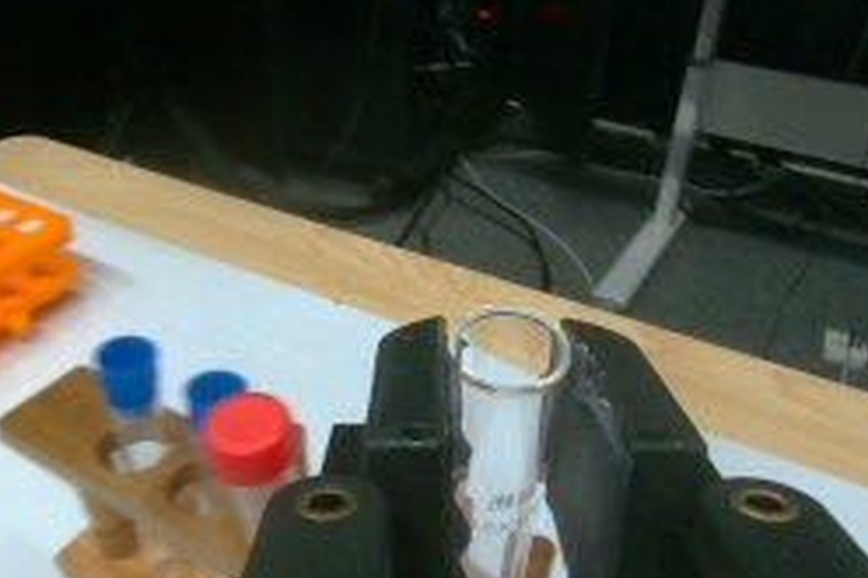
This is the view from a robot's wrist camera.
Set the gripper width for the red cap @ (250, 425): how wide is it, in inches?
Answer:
0.8 in.
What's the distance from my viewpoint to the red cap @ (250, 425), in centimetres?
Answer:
17.3 cm.
